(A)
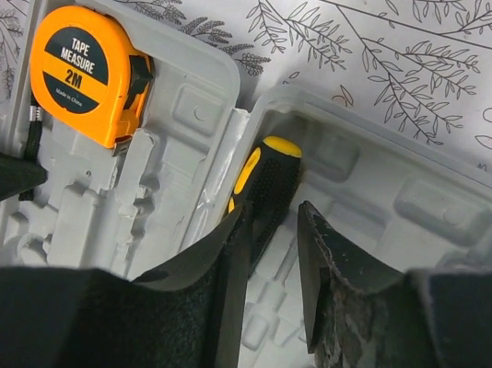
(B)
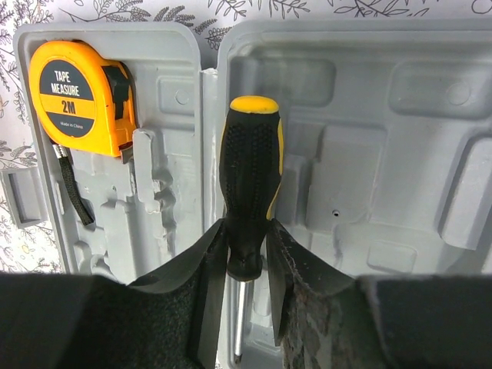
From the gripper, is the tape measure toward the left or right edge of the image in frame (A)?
left

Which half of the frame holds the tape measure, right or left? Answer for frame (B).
left

